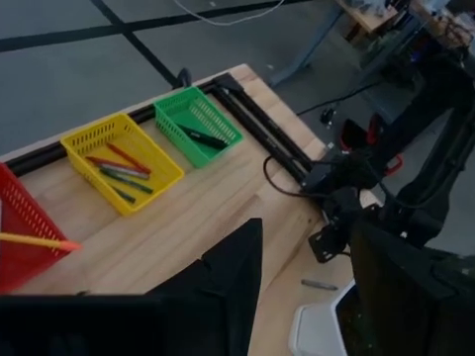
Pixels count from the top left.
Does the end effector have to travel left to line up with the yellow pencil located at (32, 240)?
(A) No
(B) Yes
(B) Yes
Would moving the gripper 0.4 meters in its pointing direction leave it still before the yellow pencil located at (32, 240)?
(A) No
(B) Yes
(A) No
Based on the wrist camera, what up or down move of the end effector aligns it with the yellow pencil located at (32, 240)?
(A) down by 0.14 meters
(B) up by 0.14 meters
(A) down by 0.14 meters
